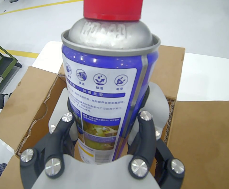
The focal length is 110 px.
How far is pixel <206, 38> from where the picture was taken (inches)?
Roughly 45.7 in from the viewpoint.
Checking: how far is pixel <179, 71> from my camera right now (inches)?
Close to 9.4 in.
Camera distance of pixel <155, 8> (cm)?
About 146.9 cm from the camera.
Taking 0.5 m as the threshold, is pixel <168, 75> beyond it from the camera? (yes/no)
No
